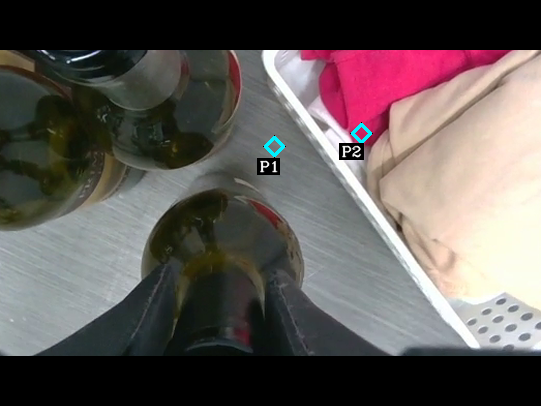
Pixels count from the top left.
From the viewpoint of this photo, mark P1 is 38.2 centimeters away.
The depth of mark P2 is 33.3 centimeters.
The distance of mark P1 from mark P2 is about 7.9 centimeters.
